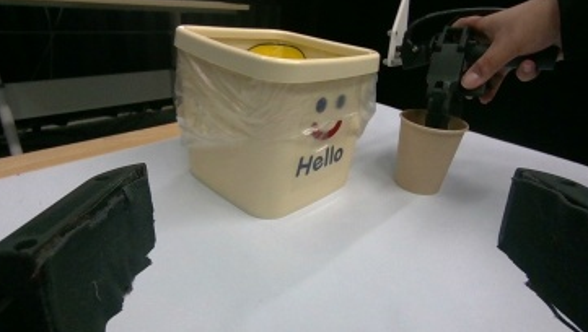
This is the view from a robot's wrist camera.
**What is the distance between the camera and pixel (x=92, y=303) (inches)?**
That's 2.5 inches.

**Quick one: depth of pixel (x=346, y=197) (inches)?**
Maybe 15.0 inches.

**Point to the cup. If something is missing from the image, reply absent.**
(x=424, y=155)

